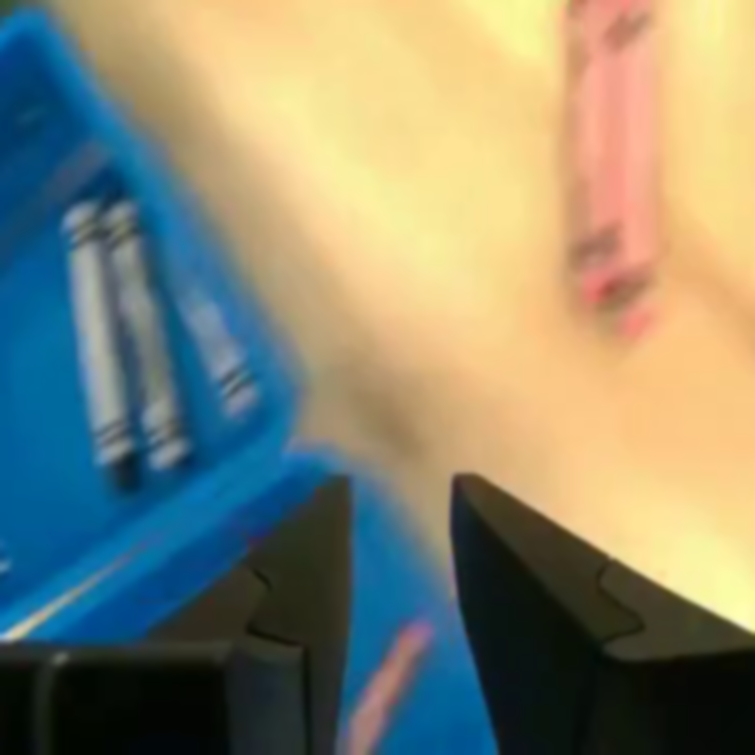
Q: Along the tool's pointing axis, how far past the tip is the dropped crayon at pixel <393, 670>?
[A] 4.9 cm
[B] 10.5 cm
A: A
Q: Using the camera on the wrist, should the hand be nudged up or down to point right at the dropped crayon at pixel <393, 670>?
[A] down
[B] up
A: A
